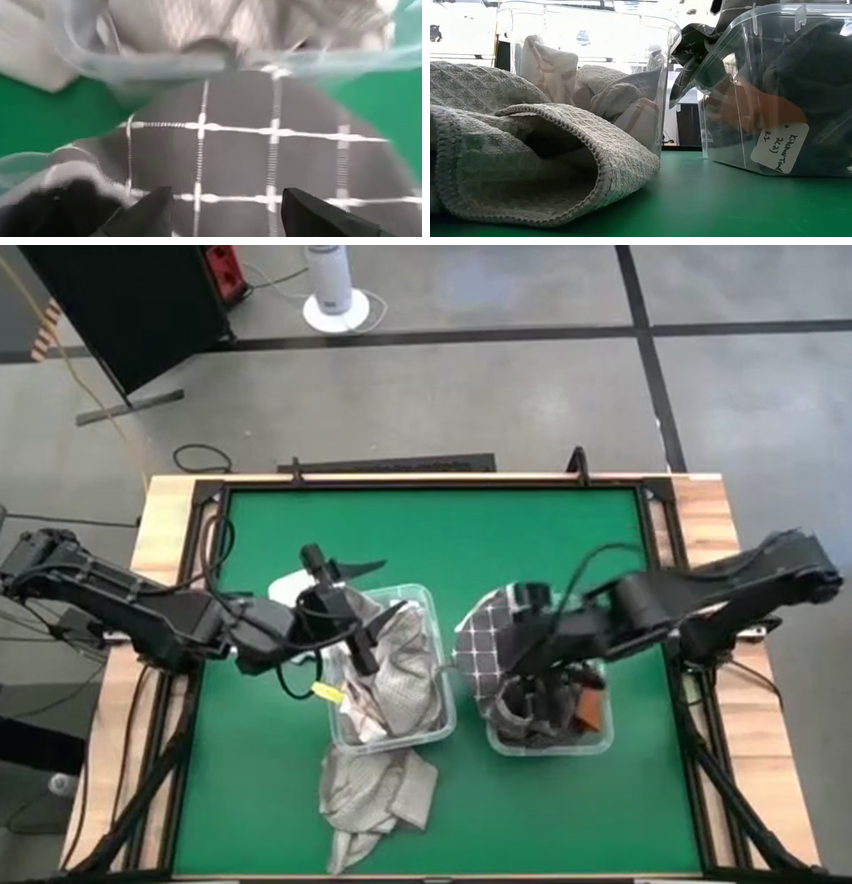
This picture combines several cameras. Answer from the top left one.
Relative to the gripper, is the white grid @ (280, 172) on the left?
Nope.
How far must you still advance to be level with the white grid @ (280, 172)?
6.1 centimeters.
